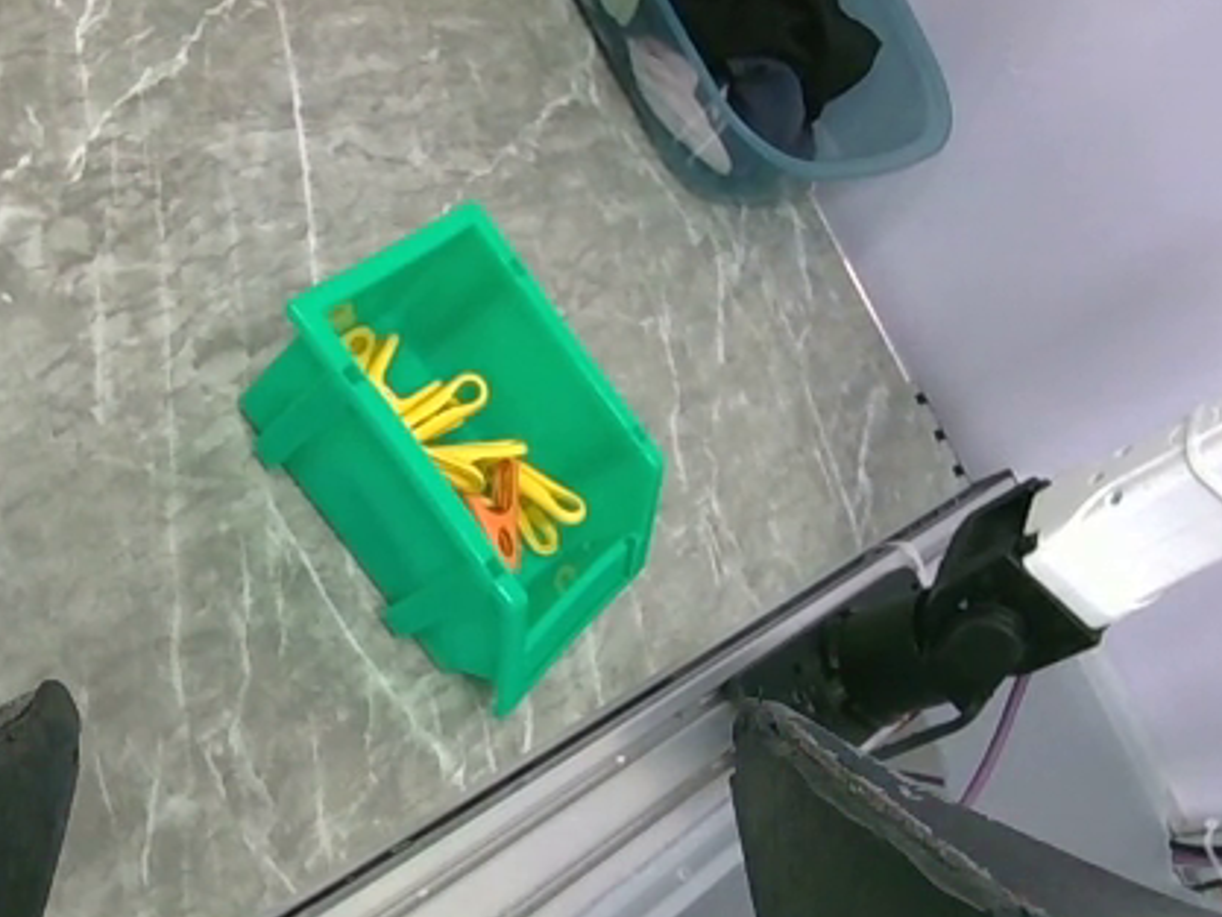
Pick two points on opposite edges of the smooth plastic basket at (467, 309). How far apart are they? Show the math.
True span ≈ 13.1 cm
Opposite edges: (347, 545), (591, 362)
Apparent span = √((591 - 347)² + (545 - 362)²) = 305 px
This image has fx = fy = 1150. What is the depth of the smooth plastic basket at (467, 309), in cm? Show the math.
Distance from the camera = focal length · true span / apparent span = 1150 · 13.1 / 305 = 49.4 cm
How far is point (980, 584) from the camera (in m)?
0.537
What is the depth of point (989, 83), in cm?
77.0
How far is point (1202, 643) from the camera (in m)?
0.786
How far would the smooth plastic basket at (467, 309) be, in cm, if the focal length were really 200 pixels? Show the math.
Distance from the camera = focal length · true span / apparent span = 200 · 13.1 / 305 = 8.6 cm
